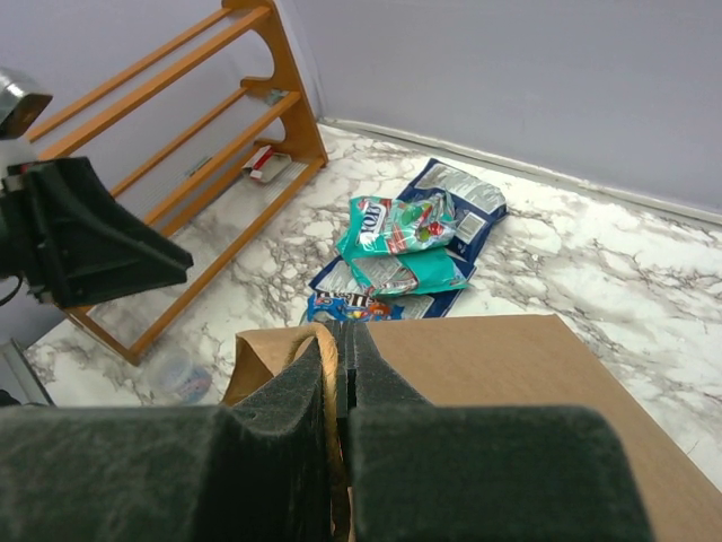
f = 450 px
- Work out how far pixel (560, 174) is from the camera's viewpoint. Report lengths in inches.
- about 27.3 inches
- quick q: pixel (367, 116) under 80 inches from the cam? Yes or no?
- yes
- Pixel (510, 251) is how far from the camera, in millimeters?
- about 613 millimeters
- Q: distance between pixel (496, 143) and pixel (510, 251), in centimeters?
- about 23.5 centimeters
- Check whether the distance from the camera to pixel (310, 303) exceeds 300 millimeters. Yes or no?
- yes
